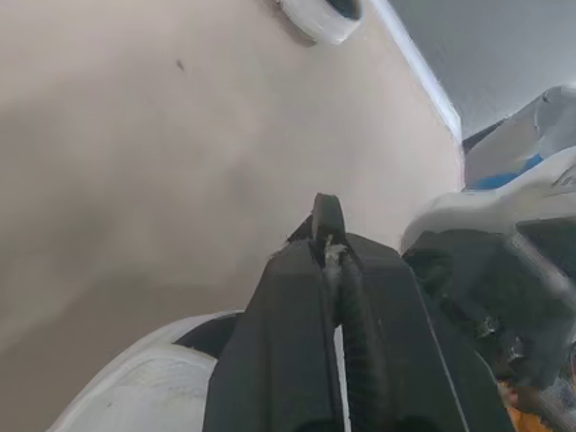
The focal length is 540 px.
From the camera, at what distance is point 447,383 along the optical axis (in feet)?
0.197

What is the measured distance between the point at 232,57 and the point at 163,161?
9.4cm

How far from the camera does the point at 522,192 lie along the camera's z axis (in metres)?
0.131

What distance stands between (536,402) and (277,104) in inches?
7.22

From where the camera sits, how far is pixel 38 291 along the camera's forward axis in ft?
0.410

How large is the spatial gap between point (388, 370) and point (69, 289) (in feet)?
0.317

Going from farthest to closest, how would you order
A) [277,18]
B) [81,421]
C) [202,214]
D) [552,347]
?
[277,18]
[202,214]
[552,347]
[81,421]

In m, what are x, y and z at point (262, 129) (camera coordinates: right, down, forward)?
(-0.012, -0.040, 0.246)

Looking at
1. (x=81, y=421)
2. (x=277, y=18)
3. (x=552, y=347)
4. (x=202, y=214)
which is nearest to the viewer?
(x=81, y=421)

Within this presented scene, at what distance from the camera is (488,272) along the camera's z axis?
0.129 m

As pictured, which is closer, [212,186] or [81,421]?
[81,421]

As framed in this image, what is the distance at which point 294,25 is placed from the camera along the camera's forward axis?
0.344 m

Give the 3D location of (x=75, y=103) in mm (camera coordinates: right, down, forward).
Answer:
(-65, -34, 162)

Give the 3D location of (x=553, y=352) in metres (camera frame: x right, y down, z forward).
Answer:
(0.063, 0.033, 0.126)

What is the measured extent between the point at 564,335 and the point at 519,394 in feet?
0.074

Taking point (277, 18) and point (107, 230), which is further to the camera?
point (277, 18)

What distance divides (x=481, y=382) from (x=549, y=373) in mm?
79

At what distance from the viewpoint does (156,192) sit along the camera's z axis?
0.173 metres

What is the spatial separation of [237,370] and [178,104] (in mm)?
156

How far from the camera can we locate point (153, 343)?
0.359 feet

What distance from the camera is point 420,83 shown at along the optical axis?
54.7 cm

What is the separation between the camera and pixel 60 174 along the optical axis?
0.478 ft

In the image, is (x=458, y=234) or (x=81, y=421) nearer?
(x=81, y=421)
